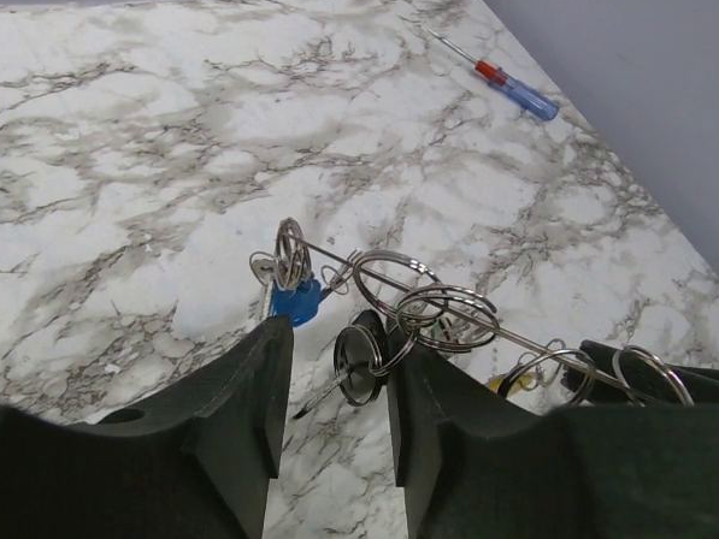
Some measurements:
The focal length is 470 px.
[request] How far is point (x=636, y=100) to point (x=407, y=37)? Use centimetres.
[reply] Around 31.6 centimetres
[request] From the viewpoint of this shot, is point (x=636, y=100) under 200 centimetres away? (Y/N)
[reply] Y
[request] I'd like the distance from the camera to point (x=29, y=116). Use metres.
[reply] Around 0.341 metres
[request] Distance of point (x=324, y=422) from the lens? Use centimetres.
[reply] Around 32.2 centimetres
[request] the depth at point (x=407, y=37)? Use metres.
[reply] Around 0.572 metres
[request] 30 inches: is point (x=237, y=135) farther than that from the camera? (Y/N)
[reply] N
